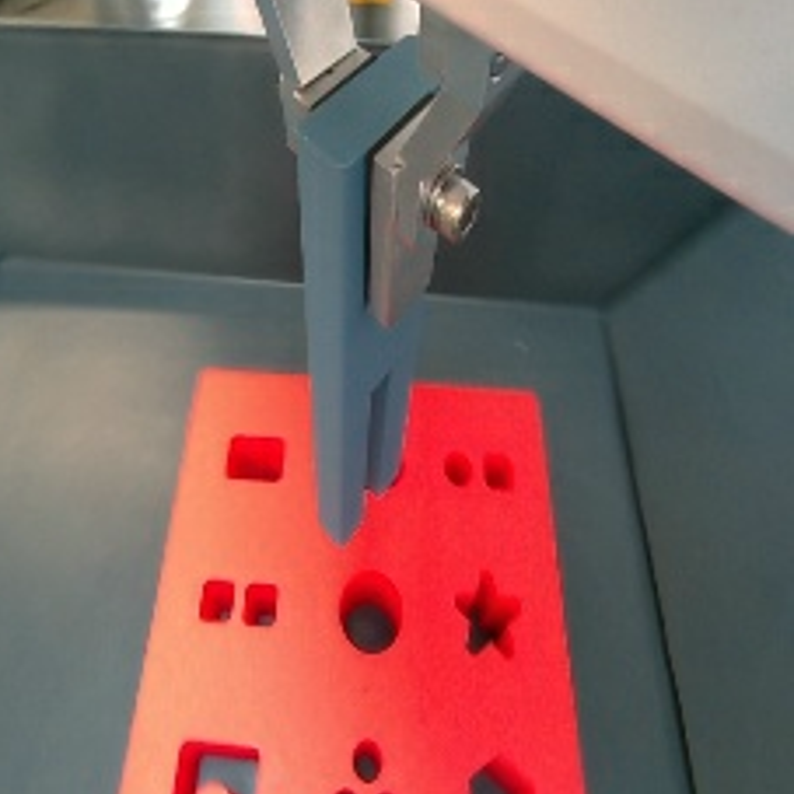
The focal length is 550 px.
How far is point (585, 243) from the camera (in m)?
0.42
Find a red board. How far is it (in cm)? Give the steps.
Location: (445, 589)
Endpoints: (159, 596), (561, 596)
Span in pixels = 561 − 159 = 402 px
Physical span ≈ 22.9 cm
Distance = focal length × physical span ÷ span in pixels = 550 × 22.9 ÷ 402 = 31.3 cm
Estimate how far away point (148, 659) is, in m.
0.29
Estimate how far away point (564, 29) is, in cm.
7.0
